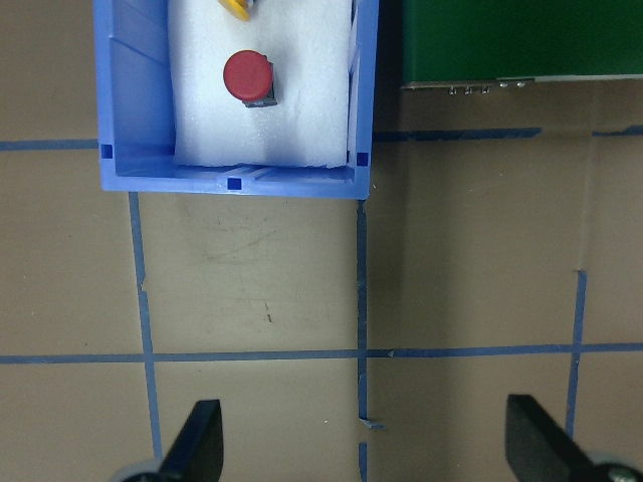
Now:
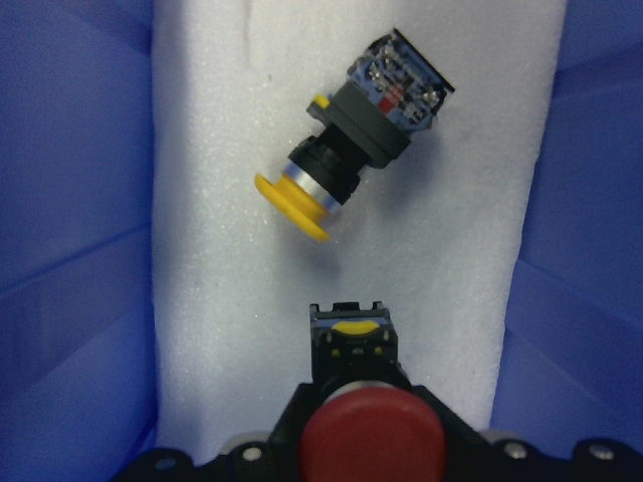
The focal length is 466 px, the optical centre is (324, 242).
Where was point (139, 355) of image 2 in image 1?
[165, 93]
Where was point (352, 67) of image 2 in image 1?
out of view
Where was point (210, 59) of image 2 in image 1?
out of view
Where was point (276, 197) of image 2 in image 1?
out of view
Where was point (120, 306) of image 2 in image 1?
[155, 55]
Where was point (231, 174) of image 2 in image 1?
out of view
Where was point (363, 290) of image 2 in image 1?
[272, 55]
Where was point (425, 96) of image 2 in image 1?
out of view
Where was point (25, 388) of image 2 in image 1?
[123, 49]
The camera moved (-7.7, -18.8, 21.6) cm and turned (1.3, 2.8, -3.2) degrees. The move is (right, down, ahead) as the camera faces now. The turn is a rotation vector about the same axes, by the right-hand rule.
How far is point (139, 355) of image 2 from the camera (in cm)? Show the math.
In image 1: (165, 93)
Lens distortion: small
Corrected for the turn = (165, 93) rotated by (-1.3, -2.8, 3.2) degrees = (149, 93)
Parallax in y = 93 - 355 = -262 px
Pixels from centre = 93 - 242 = -149 px
Depth = (focal length * move down - pixels from centre * move ahead) / parallax = (466 * (-18.8) - (-149) * 21.6) / (-262) = (-8760.8 - (-3218.4)) / (-262) = -5542.4 / (-262) = 21.2 cm
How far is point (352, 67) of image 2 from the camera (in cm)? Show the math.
In image 1: out of view, so can't triangulate
Depth ≈ 17.7 cm
